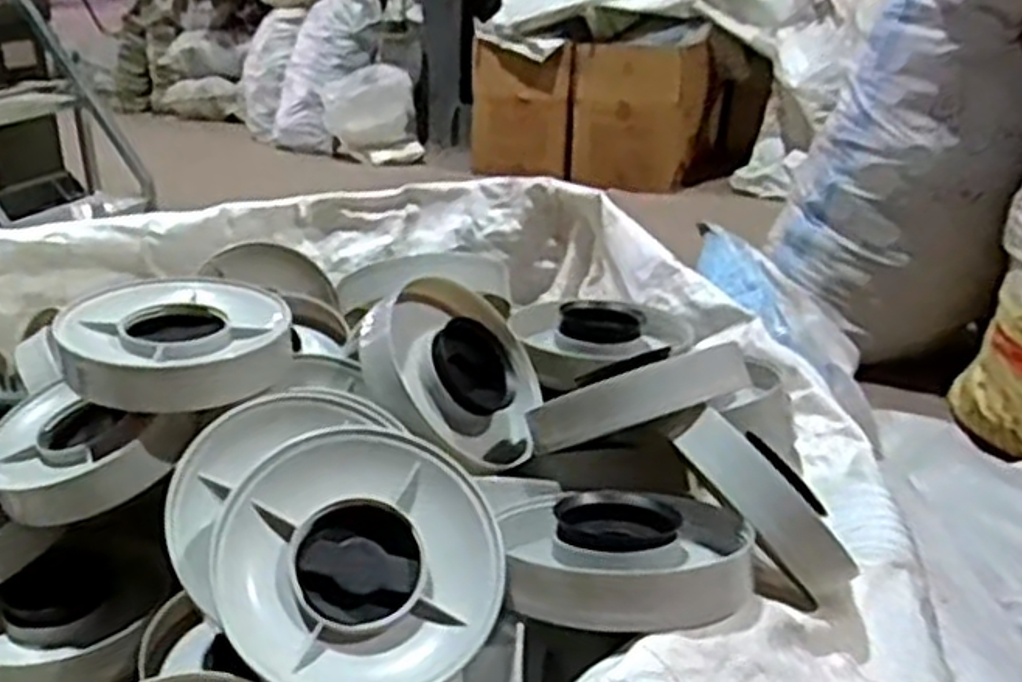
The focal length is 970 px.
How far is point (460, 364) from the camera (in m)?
0.692
